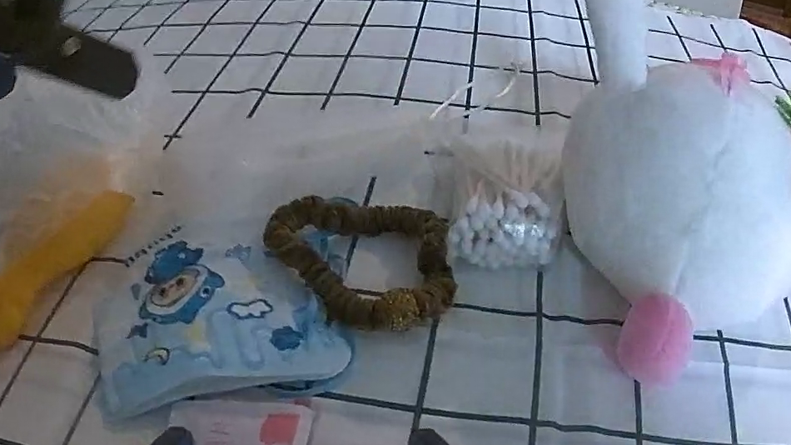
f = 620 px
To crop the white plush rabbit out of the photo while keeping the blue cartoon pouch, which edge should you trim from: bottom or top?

Top

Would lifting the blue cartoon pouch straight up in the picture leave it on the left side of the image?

Yes

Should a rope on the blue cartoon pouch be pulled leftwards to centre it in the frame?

No

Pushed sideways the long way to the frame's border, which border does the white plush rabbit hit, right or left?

Left

